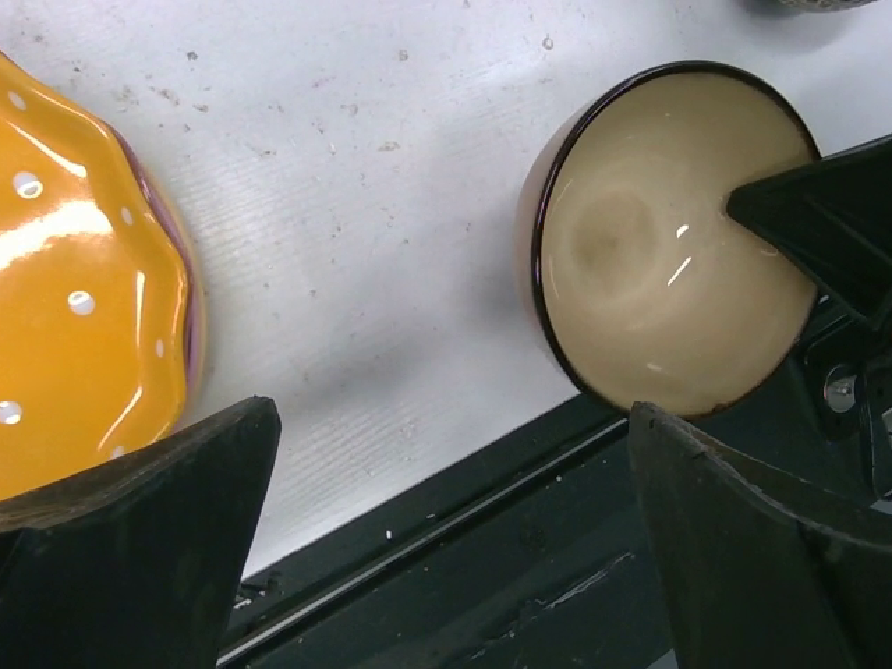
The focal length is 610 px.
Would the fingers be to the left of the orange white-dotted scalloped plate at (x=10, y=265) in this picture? no
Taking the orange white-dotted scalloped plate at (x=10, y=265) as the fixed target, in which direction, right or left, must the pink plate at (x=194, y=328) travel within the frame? left
